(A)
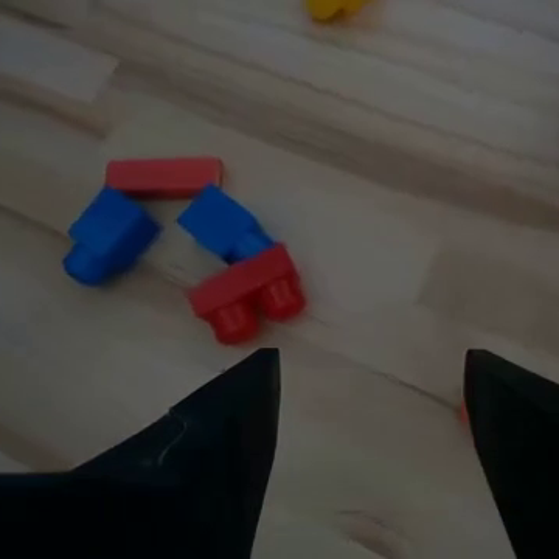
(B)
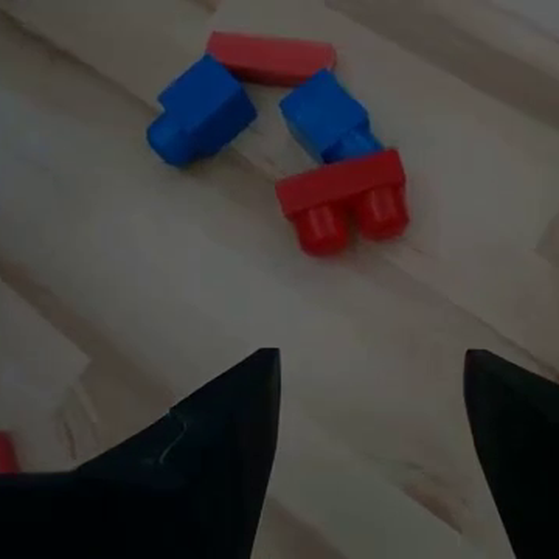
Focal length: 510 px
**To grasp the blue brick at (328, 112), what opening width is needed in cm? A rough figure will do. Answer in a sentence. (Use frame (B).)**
The width of the blue brick at (328, 112) is 4 centimetres.

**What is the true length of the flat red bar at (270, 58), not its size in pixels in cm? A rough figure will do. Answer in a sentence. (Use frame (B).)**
The longest measurement of the flat red bar at (270, 58) is around 7 centimetres.

